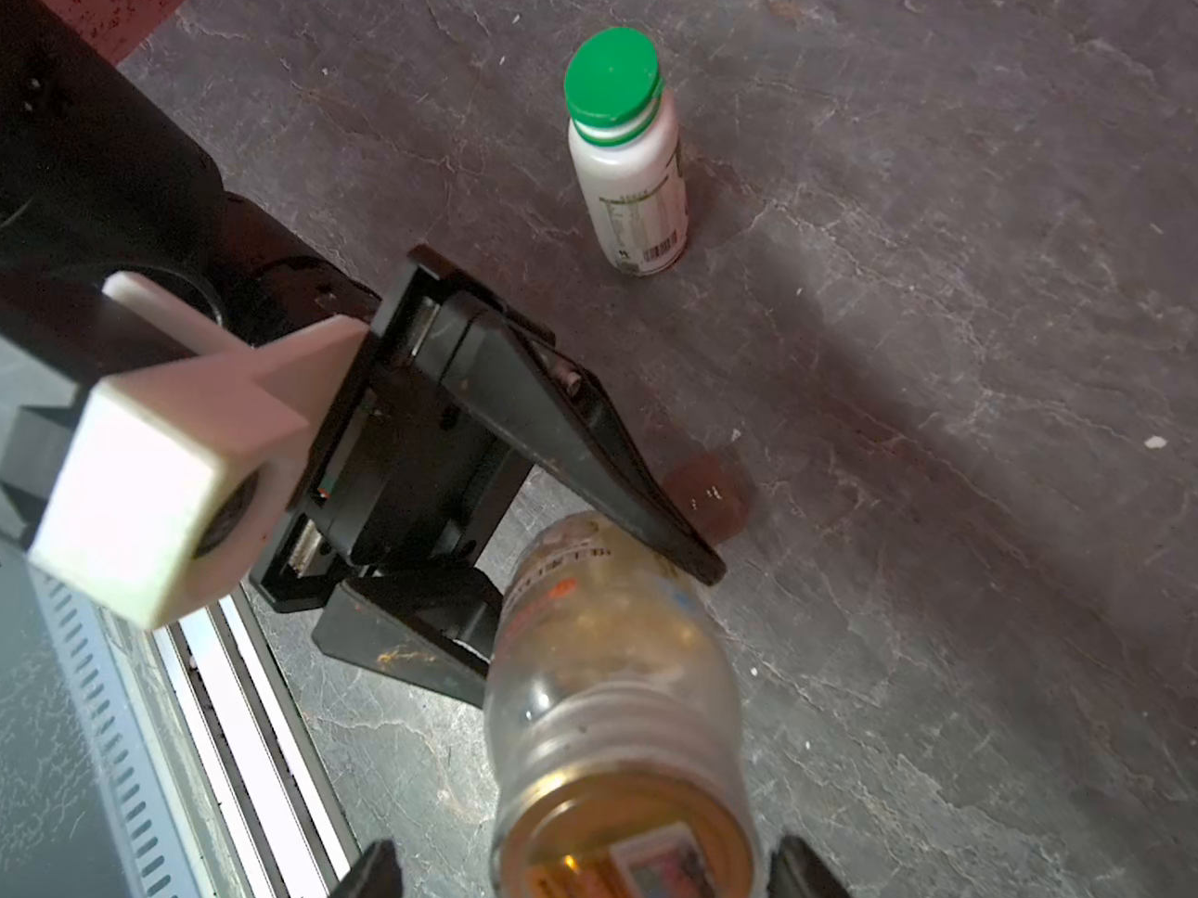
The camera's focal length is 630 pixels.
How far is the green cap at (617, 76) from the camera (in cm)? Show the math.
Physical span ≈ 3.9 cm
Opposite edges: (564, 87), (659, 68)
Span in pixels = √((659 − 564)² + (87 − 68)²) = 97 px
Depth = focal length × physical span / span in pixels = 630 × 3.9 / 97 = 25.3 cm
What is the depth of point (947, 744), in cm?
27.9
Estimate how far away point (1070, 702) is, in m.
0.27
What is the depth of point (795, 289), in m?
0.33
